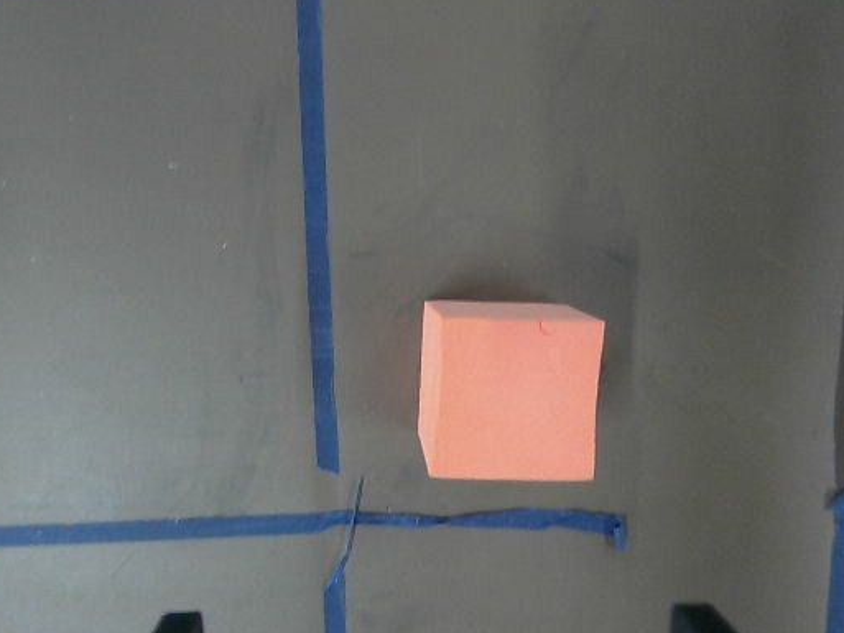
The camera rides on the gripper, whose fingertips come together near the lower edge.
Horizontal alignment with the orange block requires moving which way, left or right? right
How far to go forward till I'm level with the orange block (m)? around 0.12 meters
